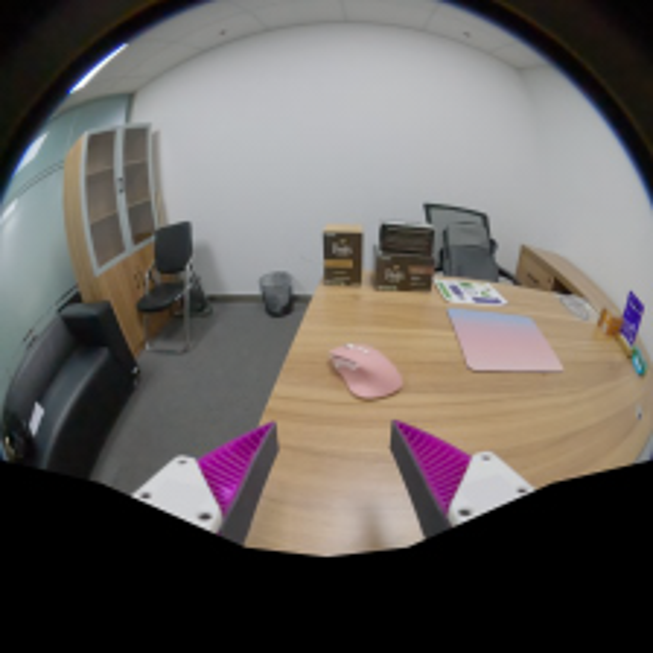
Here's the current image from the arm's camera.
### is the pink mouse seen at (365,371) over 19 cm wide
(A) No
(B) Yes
A

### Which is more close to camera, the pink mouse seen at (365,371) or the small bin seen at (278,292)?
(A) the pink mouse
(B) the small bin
A

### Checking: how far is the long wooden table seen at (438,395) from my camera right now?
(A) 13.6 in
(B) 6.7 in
A

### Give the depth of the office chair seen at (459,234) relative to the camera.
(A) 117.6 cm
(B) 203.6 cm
A

